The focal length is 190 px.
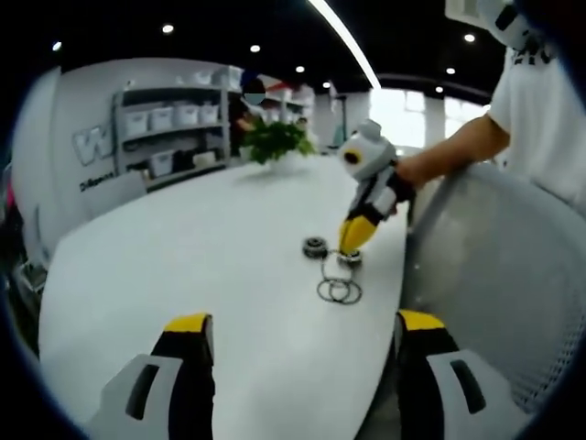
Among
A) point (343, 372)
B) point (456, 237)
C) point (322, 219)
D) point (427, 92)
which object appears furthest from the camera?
point (427, 92)

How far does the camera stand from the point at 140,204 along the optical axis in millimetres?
680

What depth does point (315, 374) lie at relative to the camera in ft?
0.471

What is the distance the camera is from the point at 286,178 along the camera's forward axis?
0.907m

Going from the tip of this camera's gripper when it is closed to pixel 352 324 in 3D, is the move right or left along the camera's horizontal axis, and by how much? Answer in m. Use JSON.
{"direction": "right", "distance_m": 0.057}

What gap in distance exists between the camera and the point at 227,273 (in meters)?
0.283

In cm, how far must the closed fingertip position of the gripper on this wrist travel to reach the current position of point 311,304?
12.0

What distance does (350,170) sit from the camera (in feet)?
0.928

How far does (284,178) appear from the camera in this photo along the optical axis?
2.979 feet

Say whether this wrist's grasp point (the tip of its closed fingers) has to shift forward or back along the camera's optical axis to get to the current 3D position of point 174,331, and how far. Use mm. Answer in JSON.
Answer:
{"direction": "back", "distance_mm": 40}

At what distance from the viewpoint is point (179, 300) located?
0.223m

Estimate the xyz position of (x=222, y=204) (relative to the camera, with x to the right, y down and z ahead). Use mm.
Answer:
(-248, -66, 586)

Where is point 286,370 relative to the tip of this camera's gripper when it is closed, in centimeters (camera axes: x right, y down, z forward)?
(-1.6, 8.0, 3.2)

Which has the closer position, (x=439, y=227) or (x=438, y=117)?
(x=439, y=227)

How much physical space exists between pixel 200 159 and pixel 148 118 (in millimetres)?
967

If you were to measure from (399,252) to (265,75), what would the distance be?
14.158 feet

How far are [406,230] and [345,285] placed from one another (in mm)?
237

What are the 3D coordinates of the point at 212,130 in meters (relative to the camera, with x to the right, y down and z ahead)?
(-1.382, -1.510, 2.614)

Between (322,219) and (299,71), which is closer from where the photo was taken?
(322,219)

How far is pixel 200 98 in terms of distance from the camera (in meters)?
2.104

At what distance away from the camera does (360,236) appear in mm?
221

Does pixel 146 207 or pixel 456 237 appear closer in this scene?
pixel 456 237

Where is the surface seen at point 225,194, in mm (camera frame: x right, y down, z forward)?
(-280, -116, 693)

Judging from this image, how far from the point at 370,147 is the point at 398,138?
17.005 feet

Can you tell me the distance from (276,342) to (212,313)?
9.0cm

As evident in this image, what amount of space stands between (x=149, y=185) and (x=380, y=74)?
493.0 cm

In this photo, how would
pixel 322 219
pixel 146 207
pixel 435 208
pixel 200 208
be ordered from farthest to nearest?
pixel 146 207, pixel 200 208, pixel 322 219, pixel 435 208
